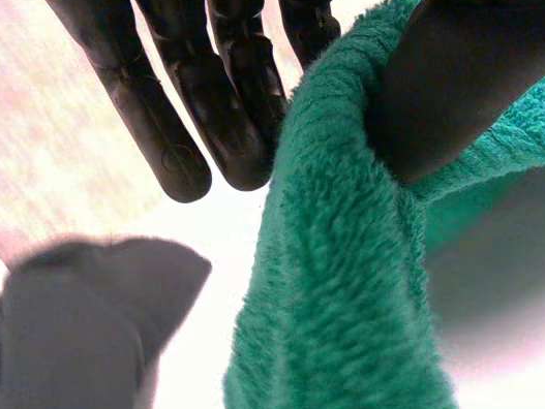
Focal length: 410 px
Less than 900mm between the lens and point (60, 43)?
yes
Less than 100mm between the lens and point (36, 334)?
no
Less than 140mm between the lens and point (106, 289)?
no
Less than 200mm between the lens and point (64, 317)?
no
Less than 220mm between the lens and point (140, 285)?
no
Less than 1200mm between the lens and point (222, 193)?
yes
